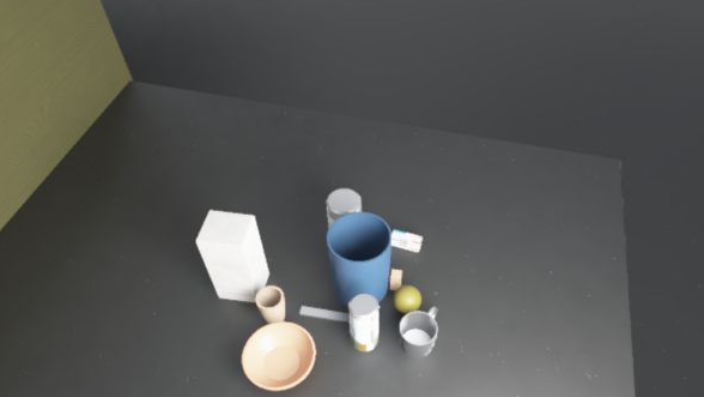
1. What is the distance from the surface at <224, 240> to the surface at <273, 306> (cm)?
~19.5 cm
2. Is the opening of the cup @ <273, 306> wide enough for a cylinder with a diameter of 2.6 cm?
yes
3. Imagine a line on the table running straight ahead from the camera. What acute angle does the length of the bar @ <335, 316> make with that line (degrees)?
~76 degrees
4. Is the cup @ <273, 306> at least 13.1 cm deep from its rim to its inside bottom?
no
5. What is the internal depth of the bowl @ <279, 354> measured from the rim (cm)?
~3.5 cm
